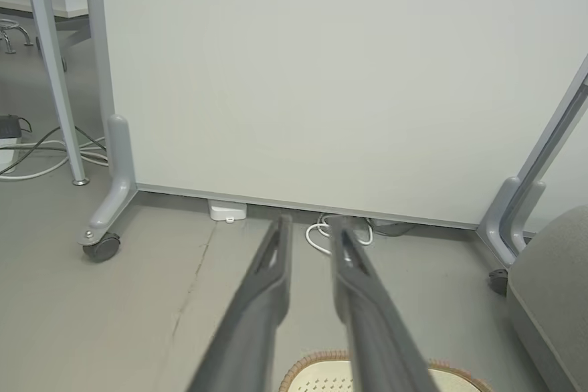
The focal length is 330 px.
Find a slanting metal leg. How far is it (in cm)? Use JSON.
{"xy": [123, 190], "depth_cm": 74.2}
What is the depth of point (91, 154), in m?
0.975
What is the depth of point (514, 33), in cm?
64.1
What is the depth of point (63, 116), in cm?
77.5
